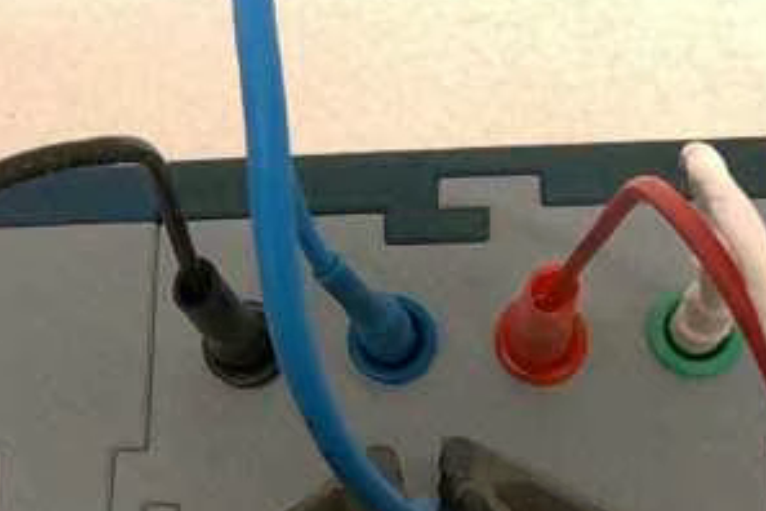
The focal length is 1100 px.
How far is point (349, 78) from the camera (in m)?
0.278
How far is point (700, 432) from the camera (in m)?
0.161
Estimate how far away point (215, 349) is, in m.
0.163
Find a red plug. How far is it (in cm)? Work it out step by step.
Position in the image: (537, 323)
Edges: (499, 323), (584, 323)
Apparent span = 584 - 499 = 85 px
Real span ≈ 1.2 cm
Depth = focal length × real span / apparent span = 1100 × 1.2 / 85 = 15.5 cm
